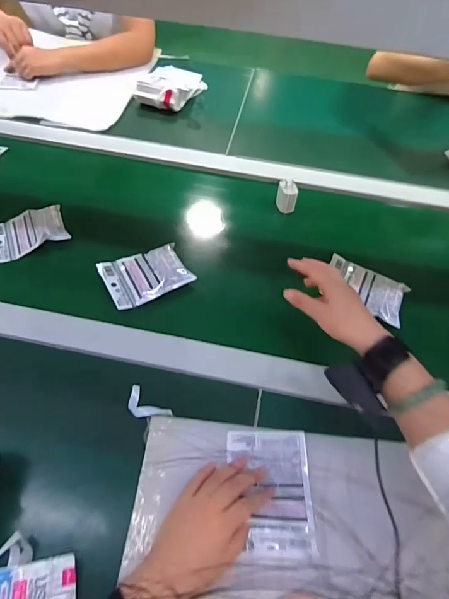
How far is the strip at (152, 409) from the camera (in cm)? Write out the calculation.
Endpoints: (132, 385), (172, 416)
Actual size: about 6.6 cm
Size in the image = sqrt((172 - 132)^2 + (416 - 385)^2) = 51 px
Focal length: about 390 px
Distance from the camera = focal length * actual size / size in the image = 390 * 6.6 / 51 = 50.5 cm
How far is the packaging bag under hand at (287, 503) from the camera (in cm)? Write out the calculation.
Endpoints: (264, 430), (278, 556)
Actual size: about 14.9 cm
Size in the image = sqrt((278 - 264)^2 + (556 - 430)^2) = 127 px
Distance from the camera = focal length * actual size / size in the image = 390 * 14.9 / 127 = 45.8 cm
